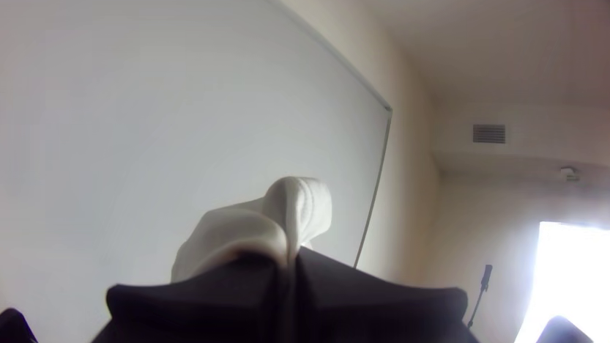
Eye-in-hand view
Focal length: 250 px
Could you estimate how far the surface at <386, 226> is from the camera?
1.210 m.

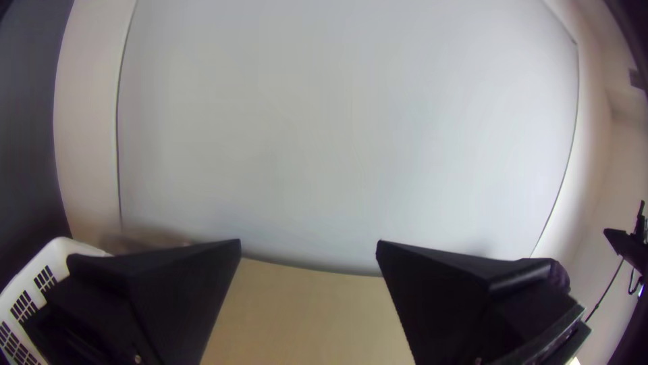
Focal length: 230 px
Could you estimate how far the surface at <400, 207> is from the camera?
0.631 m.

